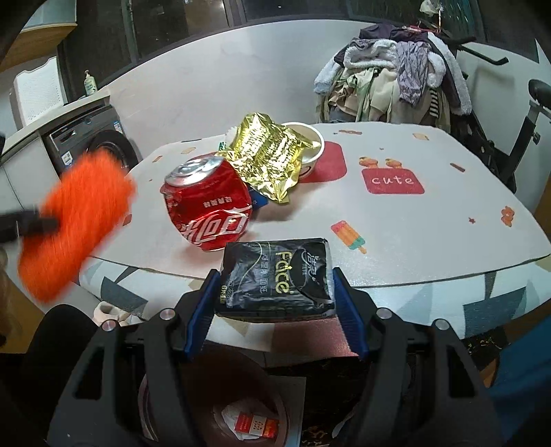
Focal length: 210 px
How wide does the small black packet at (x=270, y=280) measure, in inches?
Maybe 2.3 in.

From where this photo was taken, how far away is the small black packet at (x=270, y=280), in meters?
Roughly 0.106 m from the viewpoint.

